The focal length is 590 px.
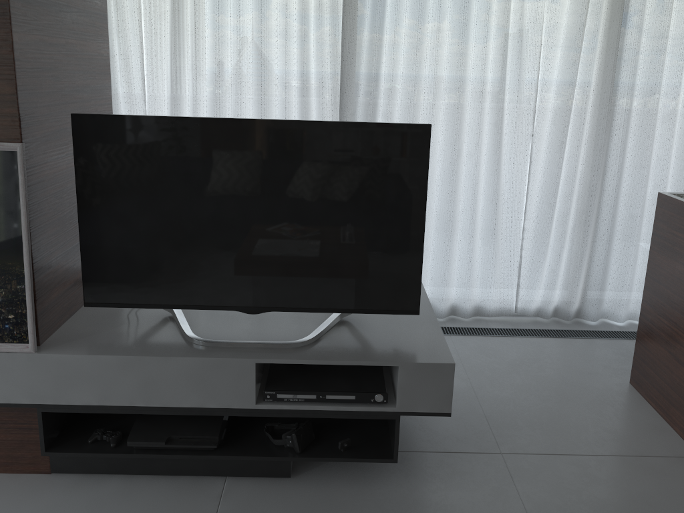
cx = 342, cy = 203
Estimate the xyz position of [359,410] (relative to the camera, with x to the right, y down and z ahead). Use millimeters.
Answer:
(59, 712, 2034)

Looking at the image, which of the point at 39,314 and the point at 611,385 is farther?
the point at 611,385

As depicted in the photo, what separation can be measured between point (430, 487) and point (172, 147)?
1.52 m

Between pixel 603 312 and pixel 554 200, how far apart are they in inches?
32.6

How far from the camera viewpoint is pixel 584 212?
347 cm

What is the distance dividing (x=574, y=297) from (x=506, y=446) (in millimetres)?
1454

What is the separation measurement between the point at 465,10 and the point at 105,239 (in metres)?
2.19

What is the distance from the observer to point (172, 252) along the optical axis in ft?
6.94

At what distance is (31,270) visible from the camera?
1.94 meters

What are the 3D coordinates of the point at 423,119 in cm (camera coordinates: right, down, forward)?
(47, -48, 337)

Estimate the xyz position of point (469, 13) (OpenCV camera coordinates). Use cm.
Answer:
(69, -103, 319)

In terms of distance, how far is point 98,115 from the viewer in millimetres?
2008

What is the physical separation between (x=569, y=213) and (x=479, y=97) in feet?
2.87

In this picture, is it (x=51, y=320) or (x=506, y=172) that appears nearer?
(x=51, y=320)

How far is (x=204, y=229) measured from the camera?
6.89ft

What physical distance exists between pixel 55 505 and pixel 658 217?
2.69 meters

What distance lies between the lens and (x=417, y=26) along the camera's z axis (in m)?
3.19

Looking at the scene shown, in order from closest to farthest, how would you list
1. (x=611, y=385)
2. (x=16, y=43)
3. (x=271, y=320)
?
(x=16, y=43), (x=271, y=320), (x=611, y=385)

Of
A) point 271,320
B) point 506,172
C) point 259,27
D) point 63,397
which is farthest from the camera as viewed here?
point 506,172

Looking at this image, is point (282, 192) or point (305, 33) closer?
point (282, 192)

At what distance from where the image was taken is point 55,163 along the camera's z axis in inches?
82.8

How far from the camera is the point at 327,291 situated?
2156 millimetres

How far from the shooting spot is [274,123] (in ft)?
6.63
